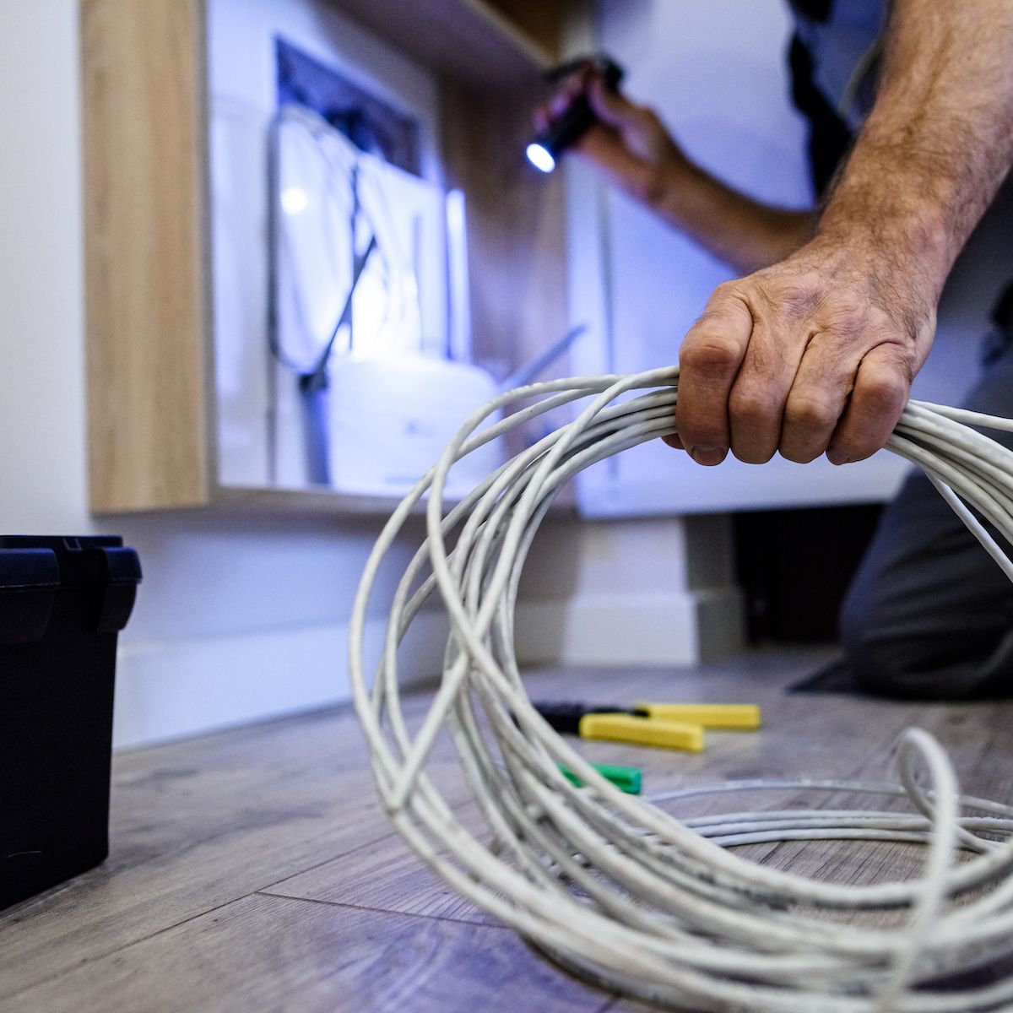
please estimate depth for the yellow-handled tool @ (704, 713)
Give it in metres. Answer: About 1.30 meters.
